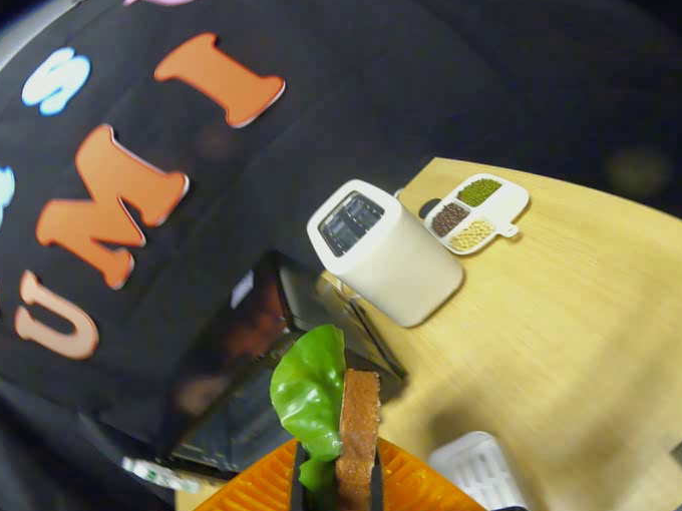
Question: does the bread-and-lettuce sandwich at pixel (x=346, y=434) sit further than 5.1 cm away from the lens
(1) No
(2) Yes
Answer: (2)

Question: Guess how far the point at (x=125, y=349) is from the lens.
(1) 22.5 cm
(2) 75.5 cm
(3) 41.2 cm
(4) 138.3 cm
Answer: (2)

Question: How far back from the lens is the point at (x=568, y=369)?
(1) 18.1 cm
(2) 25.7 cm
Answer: (2)

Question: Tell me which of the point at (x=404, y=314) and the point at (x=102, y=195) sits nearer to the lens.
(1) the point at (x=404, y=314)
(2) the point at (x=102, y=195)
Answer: (1)

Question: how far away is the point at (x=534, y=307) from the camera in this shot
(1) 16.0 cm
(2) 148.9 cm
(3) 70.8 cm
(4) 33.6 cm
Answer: (4)

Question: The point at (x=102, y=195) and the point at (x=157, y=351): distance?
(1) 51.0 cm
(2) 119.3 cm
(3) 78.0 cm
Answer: (1)

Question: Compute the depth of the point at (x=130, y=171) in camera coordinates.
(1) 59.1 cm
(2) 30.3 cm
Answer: (1)

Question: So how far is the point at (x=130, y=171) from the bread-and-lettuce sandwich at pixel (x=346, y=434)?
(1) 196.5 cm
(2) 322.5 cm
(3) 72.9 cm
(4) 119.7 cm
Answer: (3)

